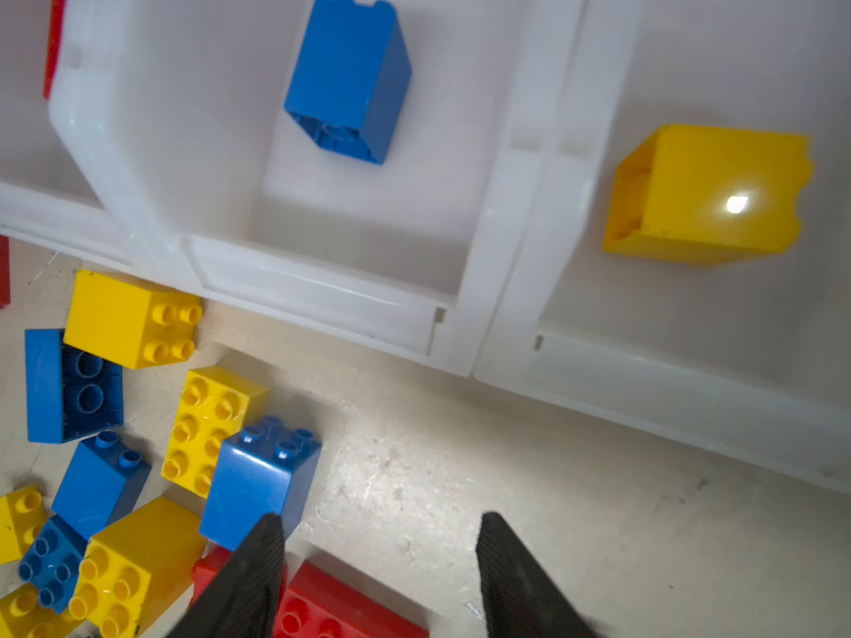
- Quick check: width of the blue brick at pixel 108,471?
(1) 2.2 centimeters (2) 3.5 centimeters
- (2)
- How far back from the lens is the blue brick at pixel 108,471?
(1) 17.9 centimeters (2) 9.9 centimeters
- (1)
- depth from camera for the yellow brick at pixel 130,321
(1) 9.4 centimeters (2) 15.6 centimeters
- (2)
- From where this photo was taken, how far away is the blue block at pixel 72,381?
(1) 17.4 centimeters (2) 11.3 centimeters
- (1)
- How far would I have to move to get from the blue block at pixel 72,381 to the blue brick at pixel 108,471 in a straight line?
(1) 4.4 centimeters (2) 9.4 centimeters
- (1)
